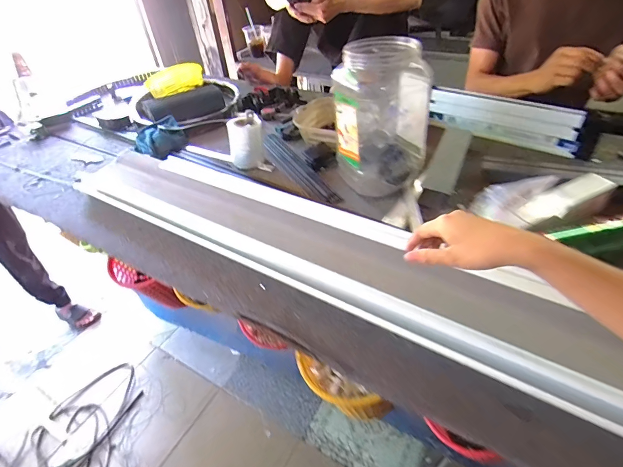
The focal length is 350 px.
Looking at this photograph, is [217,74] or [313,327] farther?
[217,74]

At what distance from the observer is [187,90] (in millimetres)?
1236

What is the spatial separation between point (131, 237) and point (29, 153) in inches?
26.86

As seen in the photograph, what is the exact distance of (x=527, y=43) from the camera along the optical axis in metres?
0.998

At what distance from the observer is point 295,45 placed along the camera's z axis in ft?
5.065

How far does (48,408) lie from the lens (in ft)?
5.529

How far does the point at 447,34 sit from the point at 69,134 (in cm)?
192.7

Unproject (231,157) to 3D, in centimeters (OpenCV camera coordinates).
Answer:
(-21.4, -20.4, 94.6)

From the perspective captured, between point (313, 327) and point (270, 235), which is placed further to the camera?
point (270, 235)

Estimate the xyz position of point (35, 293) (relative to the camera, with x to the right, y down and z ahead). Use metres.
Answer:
(-1.480, 0.324, 1.885)

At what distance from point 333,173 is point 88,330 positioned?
6.244 feet

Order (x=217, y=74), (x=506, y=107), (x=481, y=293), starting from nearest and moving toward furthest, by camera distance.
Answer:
(x=481, y=293) → (x=506, y=107) → (x=217, y=74)

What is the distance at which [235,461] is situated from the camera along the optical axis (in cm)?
145.6

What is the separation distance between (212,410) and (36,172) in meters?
1.198

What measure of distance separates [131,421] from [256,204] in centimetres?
143.0

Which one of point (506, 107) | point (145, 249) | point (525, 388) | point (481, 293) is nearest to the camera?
point (525, 388)

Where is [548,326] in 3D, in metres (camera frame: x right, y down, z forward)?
(0.335, 0.132, 0.508)

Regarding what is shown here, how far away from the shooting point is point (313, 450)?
4.740ft

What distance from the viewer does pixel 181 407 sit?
64.08 inches

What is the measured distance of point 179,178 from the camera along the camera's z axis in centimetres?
85.0

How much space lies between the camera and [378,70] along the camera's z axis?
78.5 centimetres

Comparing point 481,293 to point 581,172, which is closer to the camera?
point 481,293

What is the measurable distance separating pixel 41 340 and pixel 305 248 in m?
2.120
